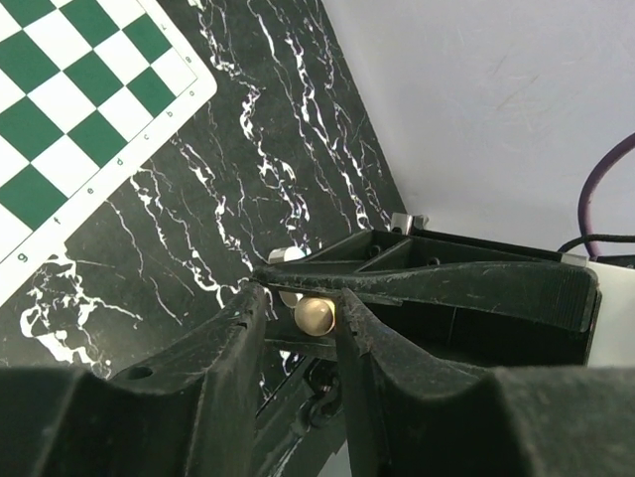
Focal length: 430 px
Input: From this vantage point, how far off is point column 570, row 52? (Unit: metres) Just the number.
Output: 0.525
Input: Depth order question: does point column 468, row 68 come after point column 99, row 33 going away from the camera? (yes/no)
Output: yes
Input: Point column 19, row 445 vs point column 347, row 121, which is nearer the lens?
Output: point column 19, row 445
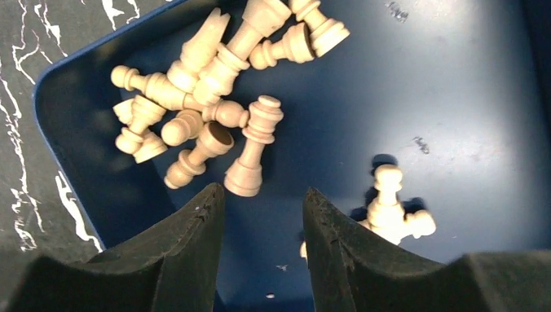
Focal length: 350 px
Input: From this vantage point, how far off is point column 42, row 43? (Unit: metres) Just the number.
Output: 0.184
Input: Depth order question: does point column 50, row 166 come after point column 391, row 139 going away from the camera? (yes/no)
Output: yes
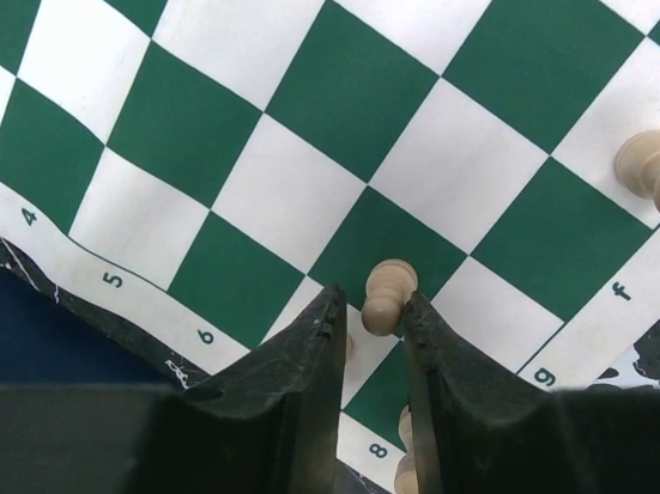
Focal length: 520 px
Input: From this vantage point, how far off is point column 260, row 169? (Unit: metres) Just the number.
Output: 0.160
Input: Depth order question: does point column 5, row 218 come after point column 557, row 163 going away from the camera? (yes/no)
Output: yes
